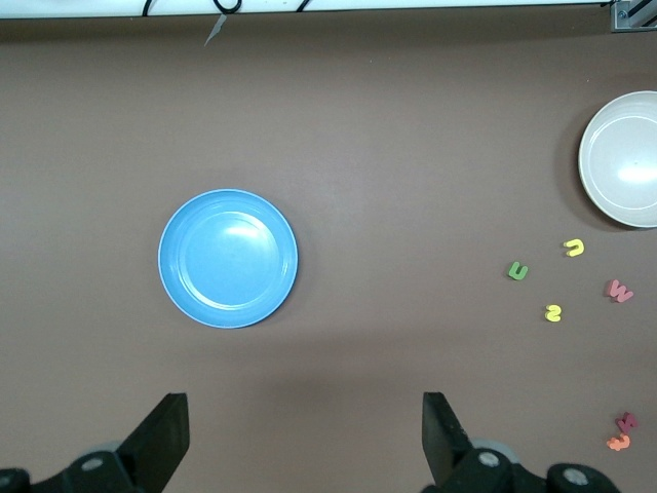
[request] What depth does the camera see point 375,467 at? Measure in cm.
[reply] 59.0 cm
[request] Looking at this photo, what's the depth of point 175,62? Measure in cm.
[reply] 58.5 cm
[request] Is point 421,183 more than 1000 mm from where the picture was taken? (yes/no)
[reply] no
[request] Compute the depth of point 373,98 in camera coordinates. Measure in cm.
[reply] 58.8 cm
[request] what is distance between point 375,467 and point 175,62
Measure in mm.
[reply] 673 mm
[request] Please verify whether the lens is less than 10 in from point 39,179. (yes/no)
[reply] no
